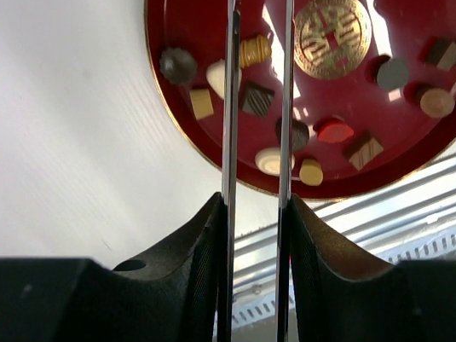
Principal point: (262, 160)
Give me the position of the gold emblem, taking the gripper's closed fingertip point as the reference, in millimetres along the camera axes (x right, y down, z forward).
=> (64, -122, 138)
